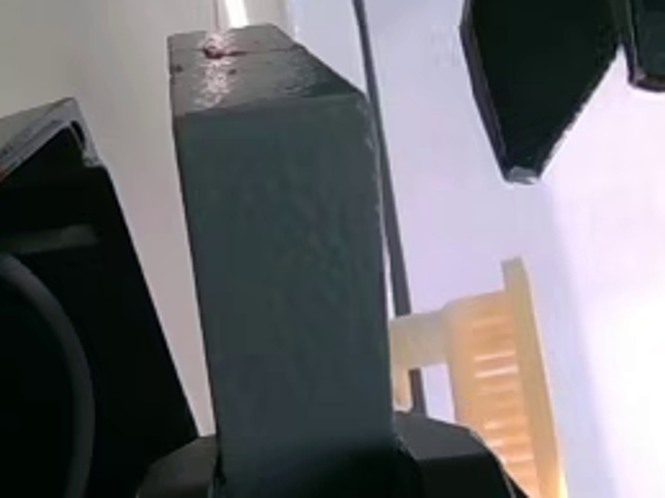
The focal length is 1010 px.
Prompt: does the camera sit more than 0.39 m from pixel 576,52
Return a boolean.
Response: False

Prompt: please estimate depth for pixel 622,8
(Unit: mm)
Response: Looks like 142 mm.

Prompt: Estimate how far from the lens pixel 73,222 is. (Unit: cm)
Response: About 14.7 cm from the camera.

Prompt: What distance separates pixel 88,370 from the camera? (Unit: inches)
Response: Close to 6.0 in.

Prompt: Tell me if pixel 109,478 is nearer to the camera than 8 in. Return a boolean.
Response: True

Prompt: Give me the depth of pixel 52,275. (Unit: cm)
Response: Maybe 14.9 cm.

